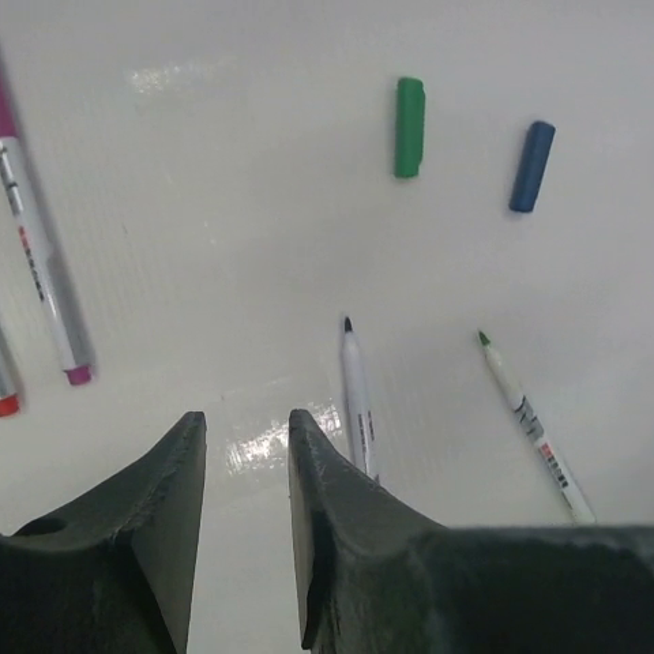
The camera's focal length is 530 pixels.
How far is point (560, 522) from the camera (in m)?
0.292
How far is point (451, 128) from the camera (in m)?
0.248
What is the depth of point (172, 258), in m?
0.227
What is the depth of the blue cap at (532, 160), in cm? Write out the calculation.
Actual size ≈ 4.3 cm
Edge pixels: (519, 212), (543, 121)
Size in pixels = √((543 − 519)² + (212 − 121)²) = 94 px
Distance = focal length × actual size ÷ size in pixels = 530 × 4.3 ÷ 94 = 24.2 cm
